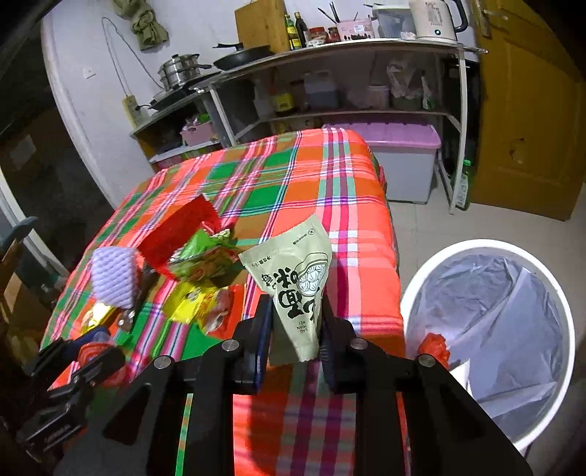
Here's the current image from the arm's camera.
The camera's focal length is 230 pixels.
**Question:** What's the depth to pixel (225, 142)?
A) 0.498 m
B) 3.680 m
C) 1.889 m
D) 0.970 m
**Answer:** D

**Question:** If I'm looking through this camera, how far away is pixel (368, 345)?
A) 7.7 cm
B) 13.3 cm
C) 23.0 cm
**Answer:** A

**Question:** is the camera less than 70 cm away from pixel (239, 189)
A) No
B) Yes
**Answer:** B

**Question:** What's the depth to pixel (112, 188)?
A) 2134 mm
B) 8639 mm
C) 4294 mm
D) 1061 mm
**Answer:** D

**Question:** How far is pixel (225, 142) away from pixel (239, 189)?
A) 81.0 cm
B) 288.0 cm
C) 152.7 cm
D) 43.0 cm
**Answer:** A

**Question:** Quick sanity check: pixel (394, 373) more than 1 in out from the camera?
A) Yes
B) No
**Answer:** A

